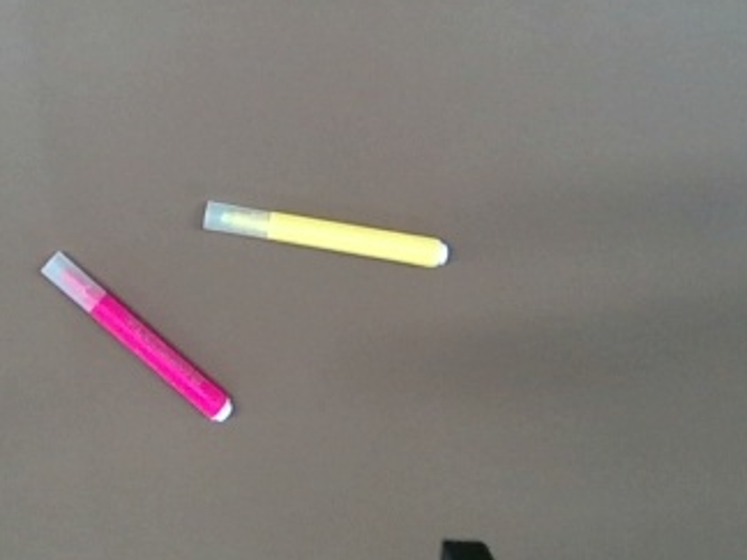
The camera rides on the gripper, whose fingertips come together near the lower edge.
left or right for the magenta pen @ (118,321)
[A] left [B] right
A
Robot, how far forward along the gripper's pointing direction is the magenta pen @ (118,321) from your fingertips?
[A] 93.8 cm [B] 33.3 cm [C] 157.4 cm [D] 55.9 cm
B
